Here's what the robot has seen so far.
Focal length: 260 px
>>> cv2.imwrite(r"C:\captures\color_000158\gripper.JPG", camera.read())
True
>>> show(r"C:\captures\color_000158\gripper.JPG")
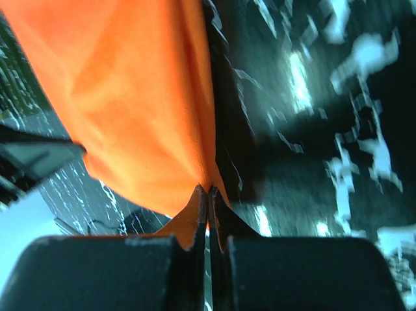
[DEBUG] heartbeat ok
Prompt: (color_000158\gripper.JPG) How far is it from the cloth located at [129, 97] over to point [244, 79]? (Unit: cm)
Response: Just about 8.7 cm.

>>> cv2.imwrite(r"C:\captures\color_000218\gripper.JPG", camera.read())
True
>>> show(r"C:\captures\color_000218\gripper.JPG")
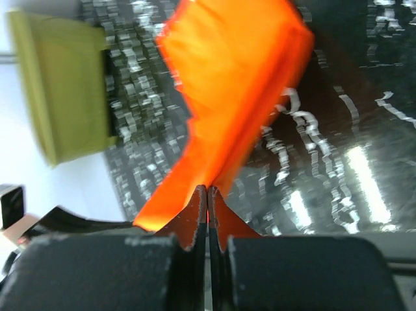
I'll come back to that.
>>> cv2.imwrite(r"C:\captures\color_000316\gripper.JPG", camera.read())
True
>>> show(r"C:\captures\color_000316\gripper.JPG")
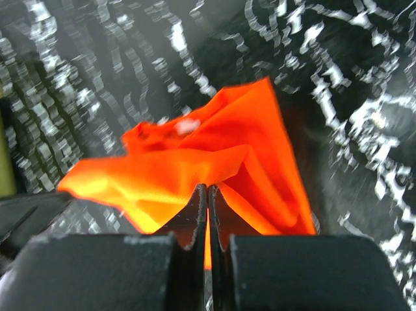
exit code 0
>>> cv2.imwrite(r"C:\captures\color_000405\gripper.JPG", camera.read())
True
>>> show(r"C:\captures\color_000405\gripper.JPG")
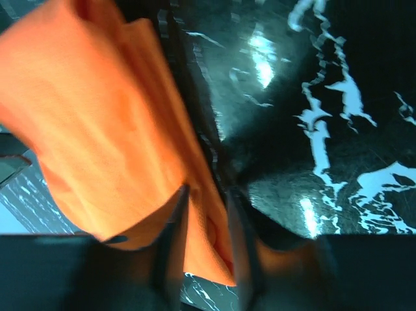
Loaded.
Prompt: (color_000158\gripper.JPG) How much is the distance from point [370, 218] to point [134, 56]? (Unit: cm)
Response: I'd say 15.0 cm.

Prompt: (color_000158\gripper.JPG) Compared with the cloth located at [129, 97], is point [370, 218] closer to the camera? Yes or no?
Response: yes

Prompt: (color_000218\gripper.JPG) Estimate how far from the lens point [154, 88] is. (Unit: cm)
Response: Maybe 50.4 cm.

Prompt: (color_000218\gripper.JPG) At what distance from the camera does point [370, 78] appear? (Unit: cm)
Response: About 22.3 cm from the camera.

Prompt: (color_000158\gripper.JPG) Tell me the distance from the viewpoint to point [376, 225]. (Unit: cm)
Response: The camera is 11.2 cm from point [376, 225].

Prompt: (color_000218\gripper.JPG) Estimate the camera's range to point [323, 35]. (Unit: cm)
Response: Around 24.3 cm.

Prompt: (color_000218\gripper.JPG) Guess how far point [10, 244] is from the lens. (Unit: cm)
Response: It's roughly 28.5 cm from the lens.

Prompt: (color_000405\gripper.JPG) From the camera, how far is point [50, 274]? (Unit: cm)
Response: Its depth is about 3.1 cm.

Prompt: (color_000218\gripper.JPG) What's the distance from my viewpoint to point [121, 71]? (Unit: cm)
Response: I'd estimate 59.5 cm.

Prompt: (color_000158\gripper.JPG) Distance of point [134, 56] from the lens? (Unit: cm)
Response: That's 15.0 cm.

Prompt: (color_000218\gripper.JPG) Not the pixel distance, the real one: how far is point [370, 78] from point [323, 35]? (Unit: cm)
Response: ~6.0 cm

